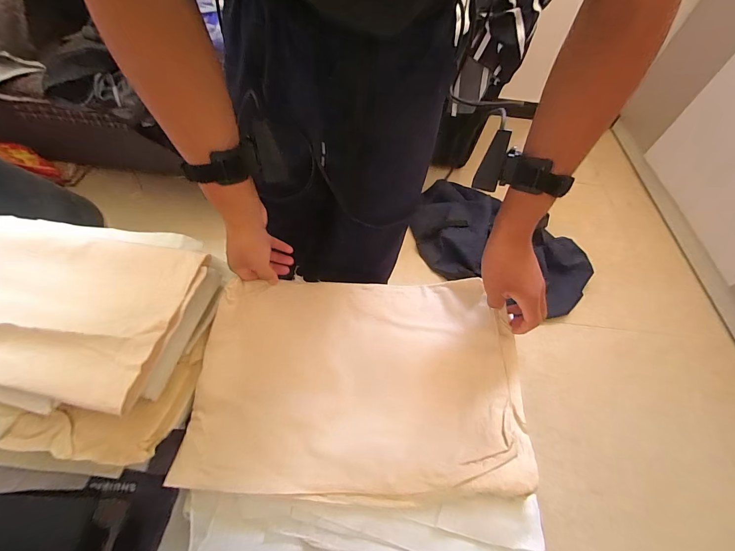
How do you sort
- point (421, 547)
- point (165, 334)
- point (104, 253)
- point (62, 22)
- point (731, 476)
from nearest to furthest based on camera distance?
point (421, 547)
point (165, 334)
point (104, 253)
point (731, 476)
point (62, 22)

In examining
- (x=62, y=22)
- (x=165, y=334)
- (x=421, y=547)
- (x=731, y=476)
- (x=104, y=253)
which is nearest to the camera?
(x=421, y=547)

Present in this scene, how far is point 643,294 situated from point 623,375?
14.72 inches

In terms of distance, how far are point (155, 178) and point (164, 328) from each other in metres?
1.351

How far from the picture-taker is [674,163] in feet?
4.453

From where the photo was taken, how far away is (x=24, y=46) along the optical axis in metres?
1.054

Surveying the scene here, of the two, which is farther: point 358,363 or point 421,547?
point 358,363

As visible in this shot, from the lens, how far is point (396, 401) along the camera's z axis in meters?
0.421

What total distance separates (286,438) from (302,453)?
2.7 cm

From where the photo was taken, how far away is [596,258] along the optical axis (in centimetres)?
133.9

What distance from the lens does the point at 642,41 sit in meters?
0.256

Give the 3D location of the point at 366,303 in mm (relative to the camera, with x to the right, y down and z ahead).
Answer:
(-2, 43, 489)

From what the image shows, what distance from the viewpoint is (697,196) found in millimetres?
1278

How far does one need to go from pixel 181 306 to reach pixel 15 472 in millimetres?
299

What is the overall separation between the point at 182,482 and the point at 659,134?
6.613 feet

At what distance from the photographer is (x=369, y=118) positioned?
455 mm

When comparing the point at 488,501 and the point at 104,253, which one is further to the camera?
the point at 104,253

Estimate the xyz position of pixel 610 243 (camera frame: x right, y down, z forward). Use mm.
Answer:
(1043, -137, 1374)

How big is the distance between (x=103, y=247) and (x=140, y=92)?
11.19 inches

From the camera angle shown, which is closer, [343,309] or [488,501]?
[488,501]

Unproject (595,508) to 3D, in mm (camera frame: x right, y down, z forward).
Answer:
(621, 635, 871)

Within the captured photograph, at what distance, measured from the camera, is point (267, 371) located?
44.2 centimetres

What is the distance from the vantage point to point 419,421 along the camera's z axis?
40.6cm
